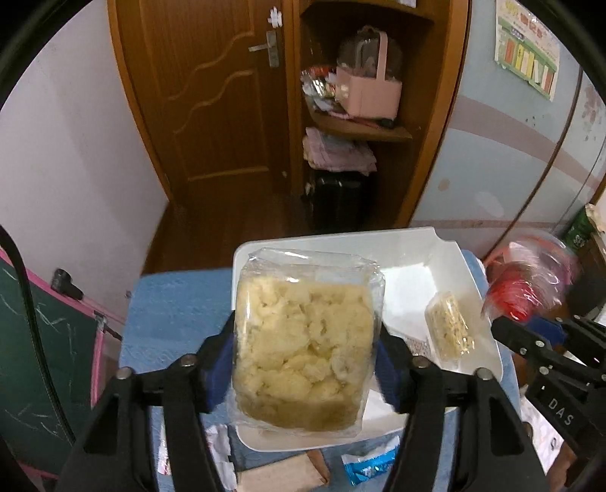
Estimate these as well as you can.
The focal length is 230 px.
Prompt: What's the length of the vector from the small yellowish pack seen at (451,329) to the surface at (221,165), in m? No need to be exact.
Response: around 1.37 meters

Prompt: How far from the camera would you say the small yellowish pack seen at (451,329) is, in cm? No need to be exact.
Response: around 25 centimeters

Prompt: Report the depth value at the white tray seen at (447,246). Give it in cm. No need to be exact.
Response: around 31 centimeters

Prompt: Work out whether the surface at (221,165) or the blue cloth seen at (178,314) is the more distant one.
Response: the surface at (221,165)

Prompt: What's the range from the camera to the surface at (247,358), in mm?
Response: around 88 millimeters

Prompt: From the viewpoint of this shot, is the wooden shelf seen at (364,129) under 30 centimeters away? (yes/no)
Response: no

